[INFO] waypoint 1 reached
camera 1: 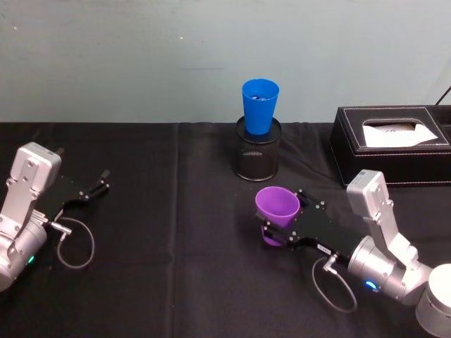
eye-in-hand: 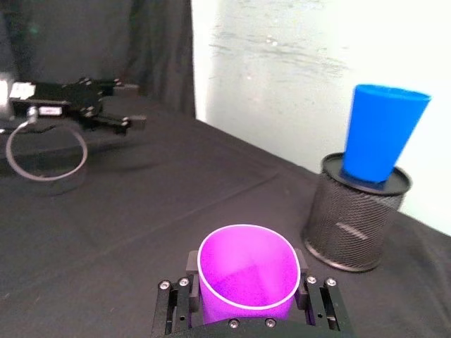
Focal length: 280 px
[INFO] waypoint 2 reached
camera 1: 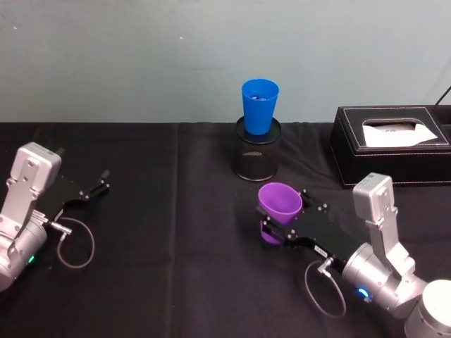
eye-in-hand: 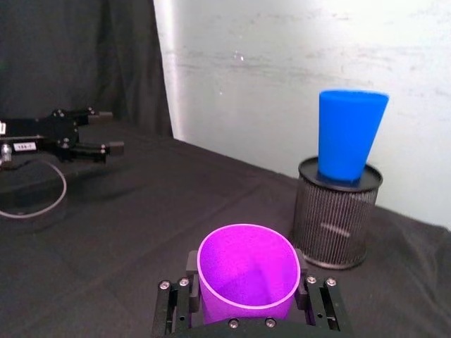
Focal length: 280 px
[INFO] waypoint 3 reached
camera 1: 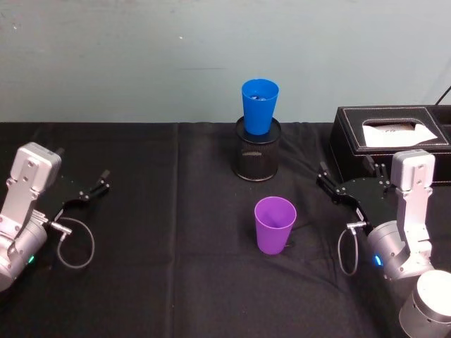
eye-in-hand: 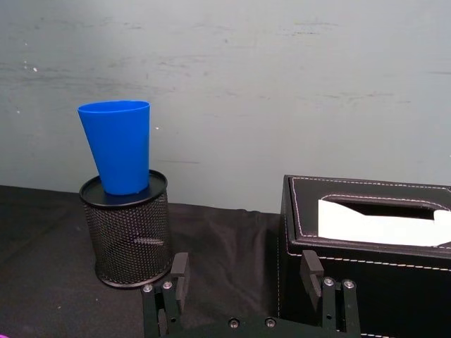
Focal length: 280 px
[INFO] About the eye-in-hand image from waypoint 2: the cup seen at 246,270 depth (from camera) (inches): 6.7
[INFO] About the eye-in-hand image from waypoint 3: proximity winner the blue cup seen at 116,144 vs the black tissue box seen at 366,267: black tissue box
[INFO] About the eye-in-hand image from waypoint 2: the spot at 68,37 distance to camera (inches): 29.5
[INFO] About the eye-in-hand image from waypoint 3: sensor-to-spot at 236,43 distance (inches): 23.9
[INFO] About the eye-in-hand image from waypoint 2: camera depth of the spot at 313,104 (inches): 28.8
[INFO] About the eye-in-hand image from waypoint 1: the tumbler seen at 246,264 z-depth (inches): 6.6
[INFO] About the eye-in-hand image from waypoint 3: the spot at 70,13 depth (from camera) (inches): 25.1
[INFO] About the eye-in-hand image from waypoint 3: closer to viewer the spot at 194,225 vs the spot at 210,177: spot at 194,225
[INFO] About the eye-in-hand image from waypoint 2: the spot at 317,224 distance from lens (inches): 11.2
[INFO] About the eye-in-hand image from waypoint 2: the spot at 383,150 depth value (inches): 25.8
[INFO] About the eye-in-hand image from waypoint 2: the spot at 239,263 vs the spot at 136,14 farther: spot at 136,14
